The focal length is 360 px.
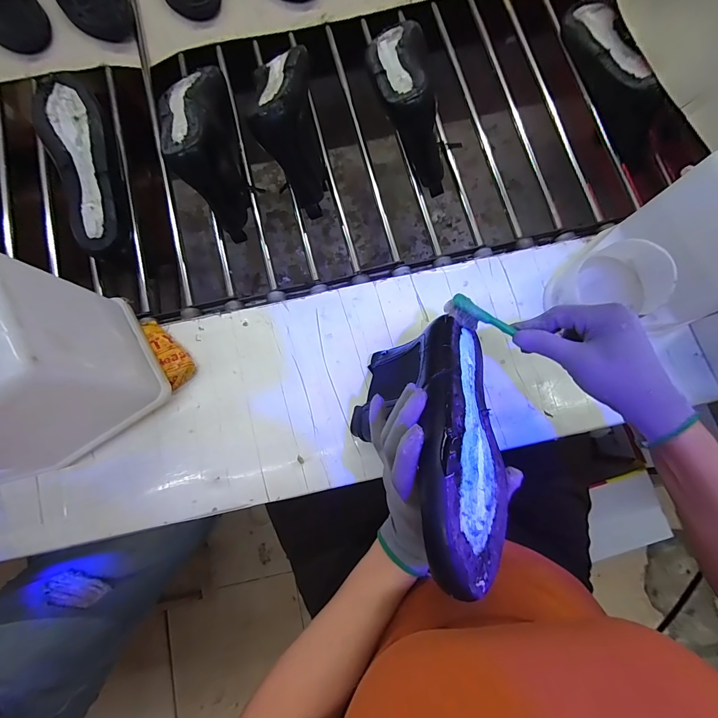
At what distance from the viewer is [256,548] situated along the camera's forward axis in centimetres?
110.3

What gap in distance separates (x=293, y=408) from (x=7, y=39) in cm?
74.0

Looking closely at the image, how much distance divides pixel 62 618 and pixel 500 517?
0.603 metres

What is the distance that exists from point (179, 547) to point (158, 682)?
38.70 inches

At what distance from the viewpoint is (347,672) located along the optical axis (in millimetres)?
283

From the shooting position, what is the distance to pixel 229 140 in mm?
494

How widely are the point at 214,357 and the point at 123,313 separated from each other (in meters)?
0.108

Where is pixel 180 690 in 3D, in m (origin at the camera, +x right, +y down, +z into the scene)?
(-0.524, 0.976, 1.048)

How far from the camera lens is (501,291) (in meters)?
0.447

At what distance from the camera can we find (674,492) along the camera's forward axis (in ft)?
0.952

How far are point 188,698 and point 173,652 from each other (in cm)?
13.1

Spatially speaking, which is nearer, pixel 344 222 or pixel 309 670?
pixel 309 670

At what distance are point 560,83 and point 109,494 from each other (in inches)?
32.86

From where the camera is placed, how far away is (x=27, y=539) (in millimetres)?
397

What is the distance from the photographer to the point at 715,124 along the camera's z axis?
1.379 feet

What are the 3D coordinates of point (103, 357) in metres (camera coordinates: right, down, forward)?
(-0.241, -0.002, 0.336)

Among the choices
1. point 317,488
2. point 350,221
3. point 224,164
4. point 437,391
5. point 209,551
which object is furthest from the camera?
point 209,551

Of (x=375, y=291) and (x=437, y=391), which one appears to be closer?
(x=437, y=391)

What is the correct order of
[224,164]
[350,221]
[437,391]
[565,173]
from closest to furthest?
1. [437,391]
2. [224,164]
3. [565,173]
4. [350,221]

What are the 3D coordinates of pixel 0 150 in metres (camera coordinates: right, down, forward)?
(-0.540, -0.313, 0.536)

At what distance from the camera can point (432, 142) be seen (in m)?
0.474

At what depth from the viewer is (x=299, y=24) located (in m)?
0.561

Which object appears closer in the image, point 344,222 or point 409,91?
point 409,91
